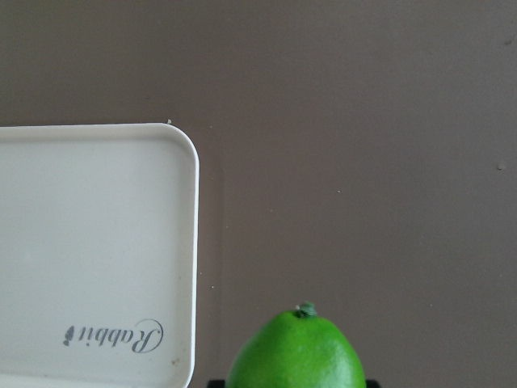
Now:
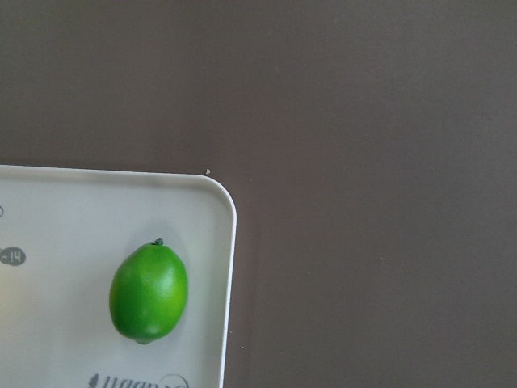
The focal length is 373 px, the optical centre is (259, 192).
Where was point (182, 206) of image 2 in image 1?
[145, 156]
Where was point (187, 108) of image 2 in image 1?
[146, 60]
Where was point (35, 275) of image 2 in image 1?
[4, 235]
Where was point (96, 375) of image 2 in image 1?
[72, 327]
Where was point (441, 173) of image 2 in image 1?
[390, 106]
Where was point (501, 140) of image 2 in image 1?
[444, 70]
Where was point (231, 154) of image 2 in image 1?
[191, 102]
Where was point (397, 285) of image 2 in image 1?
[354, 215]
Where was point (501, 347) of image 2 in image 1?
[453, 265]
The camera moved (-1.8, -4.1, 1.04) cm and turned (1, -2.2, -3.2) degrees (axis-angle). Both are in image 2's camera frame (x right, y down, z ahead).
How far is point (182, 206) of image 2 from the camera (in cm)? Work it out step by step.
In image 1: (145, 156)
Lens distortion: small
With the camera's turn undone = (145, 156) rotated by (-1, 2.2, 3.2) degrees = (163, 157)
Disparity in y = 157 − 206 = -49 px
Pixels from centre = 157 − 192 = -35 px
Depth = (focal length × move down − pixels from centre × move ahead) / disparity = (373 × (-4.1) − (-35) × 1.04) / (-49) = (-1529.3 − (-36.4)) / (-49) = -1492.9 / (-49) = 30.5 cm
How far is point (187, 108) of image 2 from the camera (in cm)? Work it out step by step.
In image 1: (146, 60)
Lens distortion: small
With the camera's turn undone = (146, 60) rotated by (-1, 2.2, 3.2) degrees = (169, 63)
Disparity in y = 63 − 108 = -45 px
Pixels from centre = 63 − 192 = -129 px
Depth = (focal length × move down − pixels from centre × move ahead) / disparity = (373 × (-4.1) − (-129) × 1.04) / (-45) = (-1529.3 − (-134.16)) / (-45) = -1395.14 / (-45) = 31.0 cm
